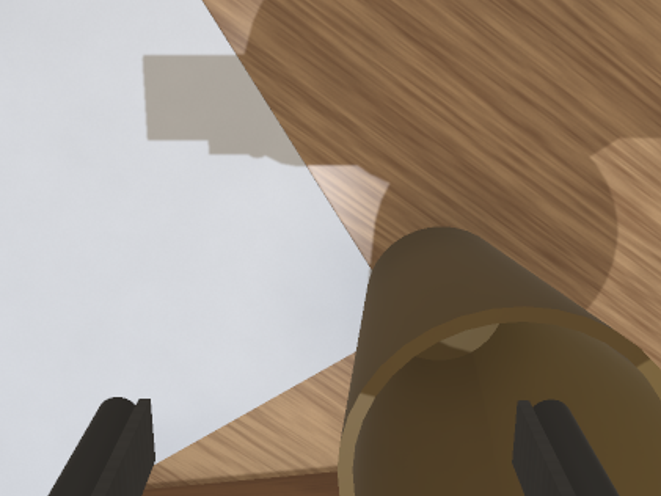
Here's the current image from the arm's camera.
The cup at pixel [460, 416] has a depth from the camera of 8.4 in.
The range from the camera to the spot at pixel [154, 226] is 9.2 in.
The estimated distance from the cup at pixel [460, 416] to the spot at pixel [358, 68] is 4.3 in.
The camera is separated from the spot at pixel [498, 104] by 8.8 in.
